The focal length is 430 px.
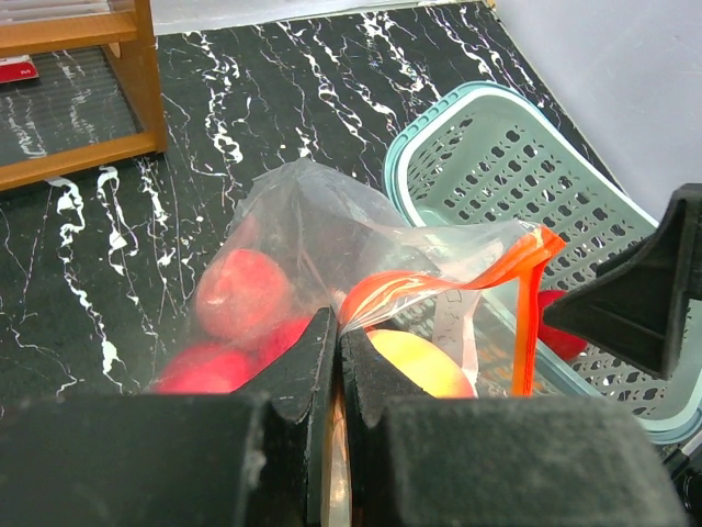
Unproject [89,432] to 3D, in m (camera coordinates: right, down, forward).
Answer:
(-0.019, 0.012, 0.032)

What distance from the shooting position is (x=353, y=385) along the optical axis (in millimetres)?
86

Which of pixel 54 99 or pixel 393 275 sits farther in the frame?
pixel 54 99

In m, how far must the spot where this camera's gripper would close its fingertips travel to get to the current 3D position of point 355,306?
0.02

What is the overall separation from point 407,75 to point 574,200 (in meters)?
0.33

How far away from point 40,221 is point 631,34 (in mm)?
796

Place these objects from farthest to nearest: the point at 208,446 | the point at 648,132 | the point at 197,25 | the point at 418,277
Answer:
the point at 648,132 → the point at 197,25 → the point at 418,277 → the point at 208,446

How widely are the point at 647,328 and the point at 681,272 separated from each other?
1.63 inches

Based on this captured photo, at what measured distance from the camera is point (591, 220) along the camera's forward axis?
15.62 inches

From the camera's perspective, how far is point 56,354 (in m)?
0.36

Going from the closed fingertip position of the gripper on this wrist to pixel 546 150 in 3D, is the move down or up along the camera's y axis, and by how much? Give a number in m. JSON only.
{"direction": "up", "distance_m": 0.121}

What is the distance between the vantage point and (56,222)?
39.8 centimetres

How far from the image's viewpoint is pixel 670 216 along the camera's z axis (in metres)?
0.20

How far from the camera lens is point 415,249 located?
15.3 centimetres

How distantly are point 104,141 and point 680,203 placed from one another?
485 millimetres

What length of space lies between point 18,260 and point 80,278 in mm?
54

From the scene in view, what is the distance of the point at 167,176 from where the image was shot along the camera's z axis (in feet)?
1.47

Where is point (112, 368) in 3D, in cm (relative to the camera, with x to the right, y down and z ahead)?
(-19.7, 8.7, 36.4)

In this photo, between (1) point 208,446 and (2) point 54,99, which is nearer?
(1) point 208,446

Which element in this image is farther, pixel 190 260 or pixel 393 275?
pixel 190 260

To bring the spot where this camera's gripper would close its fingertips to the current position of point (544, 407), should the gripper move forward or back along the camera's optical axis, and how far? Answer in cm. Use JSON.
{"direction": "back", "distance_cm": 11.6}

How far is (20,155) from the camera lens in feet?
1.35

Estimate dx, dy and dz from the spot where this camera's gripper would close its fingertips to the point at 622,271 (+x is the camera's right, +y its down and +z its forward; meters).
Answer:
(0.156, -0.016, 0.086)

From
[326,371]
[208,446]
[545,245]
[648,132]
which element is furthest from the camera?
[648,132]

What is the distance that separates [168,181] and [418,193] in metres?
0.26

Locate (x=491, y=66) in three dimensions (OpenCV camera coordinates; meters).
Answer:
(0.237, -0.319, 0.680)

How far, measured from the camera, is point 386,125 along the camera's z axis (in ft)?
1.85
